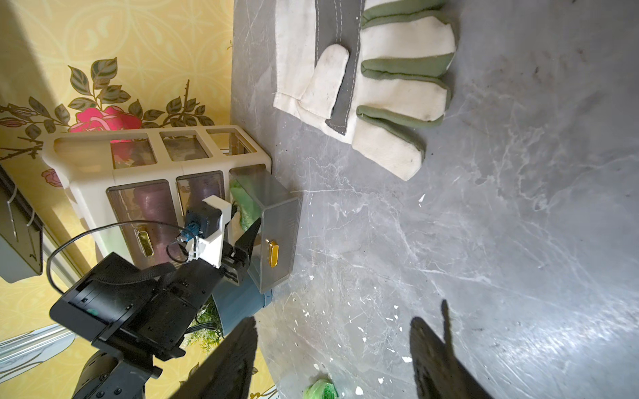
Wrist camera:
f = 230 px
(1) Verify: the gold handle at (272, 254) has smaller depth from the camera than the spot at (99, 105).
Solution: Yes
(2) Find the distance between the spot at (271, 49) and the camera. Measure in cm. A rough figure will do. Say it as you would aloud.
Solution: Thirty-five centimetres
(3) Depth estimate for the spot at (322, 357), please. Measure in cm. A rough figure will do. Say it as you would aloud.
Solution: Forty-four centimetres
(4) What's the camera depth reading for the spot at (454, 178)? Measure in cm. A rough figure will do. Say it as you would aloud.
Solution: Eighteen centimetres
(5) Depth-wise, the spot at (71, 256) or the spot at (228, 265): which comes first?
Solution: The spot at (228, 265)
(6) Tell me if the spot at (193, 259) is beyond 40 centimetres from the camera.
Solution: No
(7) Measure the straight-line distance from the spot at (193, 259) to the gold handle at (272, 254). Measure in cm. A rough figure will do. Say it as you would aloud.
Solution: Eleven centimetres
